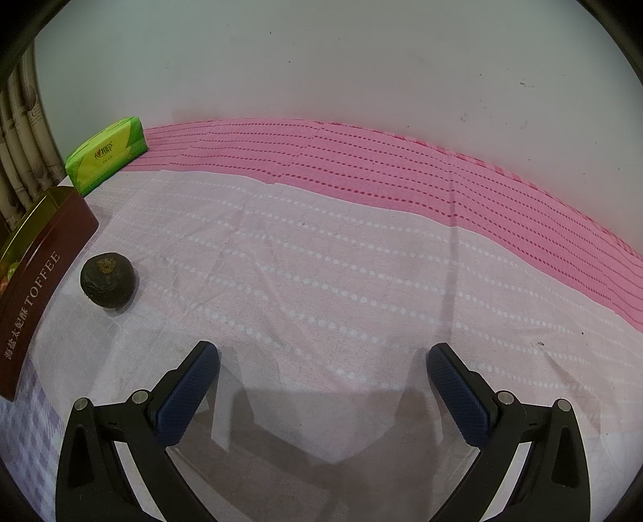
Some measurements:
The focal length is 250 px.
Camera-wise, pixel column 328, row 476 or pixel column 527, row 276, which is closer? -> pixel column 328, row 476
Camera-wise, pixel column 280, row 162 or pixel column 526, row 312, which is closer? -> pixel column 526, row 312
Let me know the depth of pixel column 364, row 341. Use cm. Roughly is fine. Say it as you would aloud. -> twelve centimetres
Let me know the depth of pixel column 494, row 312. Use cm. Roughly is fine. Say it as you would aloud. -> twelve centimetres
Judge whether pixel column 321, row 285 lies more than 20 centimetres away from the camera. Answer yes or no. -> no
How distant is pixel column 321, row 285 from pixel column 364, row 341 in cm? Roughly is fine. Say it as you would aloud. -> four centimetres
